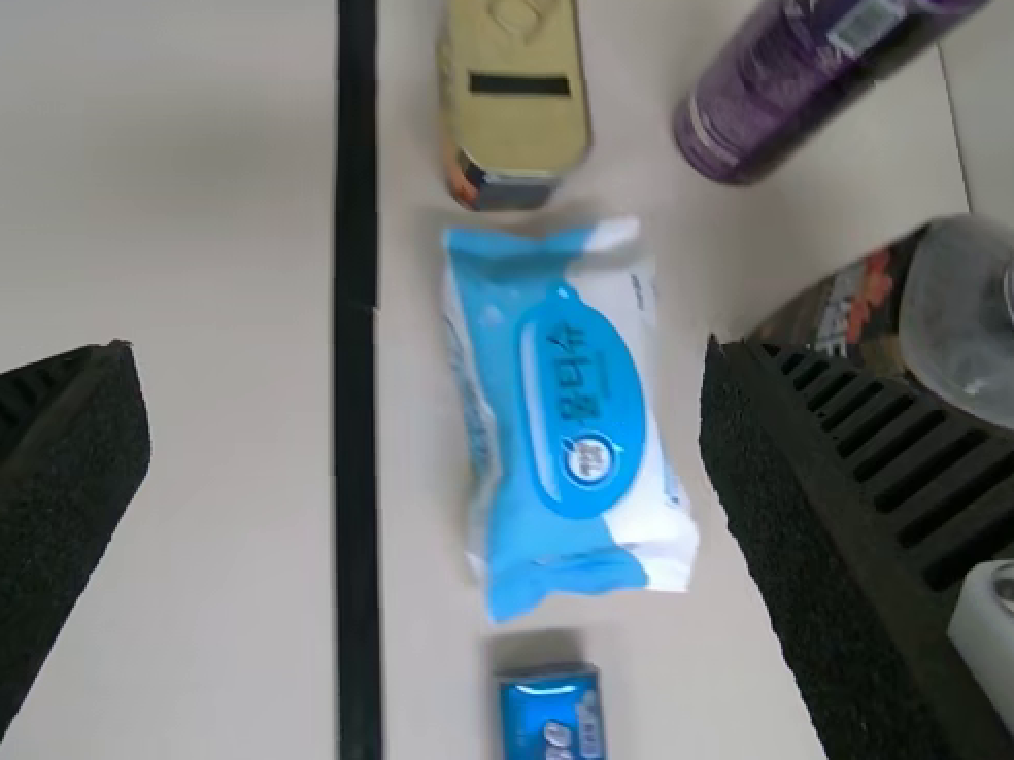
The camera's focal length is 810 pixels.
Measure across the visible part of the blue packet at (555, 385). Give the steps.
Real size: about 14.2 cm
Edges: (531, 239), (591, 592)
Size in the image = sqrt((591 - 531)^2 + (592 - 239)^2) = 358 px
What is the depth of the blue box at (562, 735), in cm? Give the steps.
Real size: about 3.8 cm
Edges: (501, 740), (602, 733)
Size in the image = sqrt((602 - 501)^2 + (740 - 733)^2) = 101 px
Depth = focal length * real size / size in the image = 810 * 3.8 / 101 = 30.5 cm
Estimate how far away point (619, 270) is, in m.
0.317
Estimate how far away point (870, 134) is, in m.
0.418
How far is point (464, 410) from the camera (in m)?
0.338
